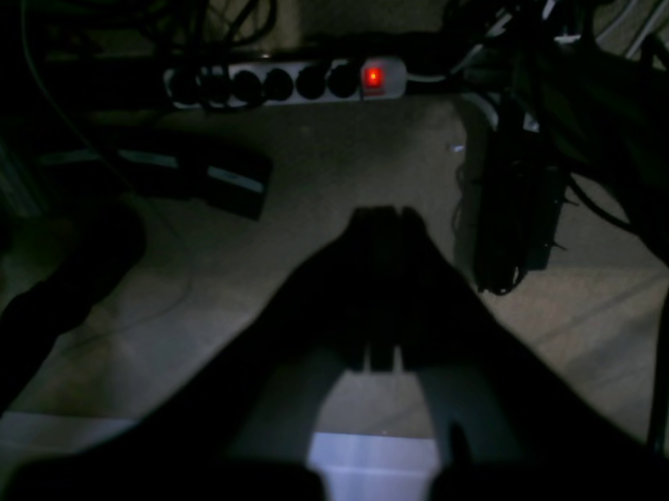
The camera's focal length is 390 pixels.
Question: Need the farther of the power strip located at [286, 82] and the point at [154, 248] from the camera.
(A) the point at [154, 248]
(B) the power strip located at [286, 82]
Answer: A

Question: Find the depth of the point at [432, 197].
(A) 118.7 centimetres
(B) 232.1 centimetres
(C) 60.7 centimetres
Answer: C

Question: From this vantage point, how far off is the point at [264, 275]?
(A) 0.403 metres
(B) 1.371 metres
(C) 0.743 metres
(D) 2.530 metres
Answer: C

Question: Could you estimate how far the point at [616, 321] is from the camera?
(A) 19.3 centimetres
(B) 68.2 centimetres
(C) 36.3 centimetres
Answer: B

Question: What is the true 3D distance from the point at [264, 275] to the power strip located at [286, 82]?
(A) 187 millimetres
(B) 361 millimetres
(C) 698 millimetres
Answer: B

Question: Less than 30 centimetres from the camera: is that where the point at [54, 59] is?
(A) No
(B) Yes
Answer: A

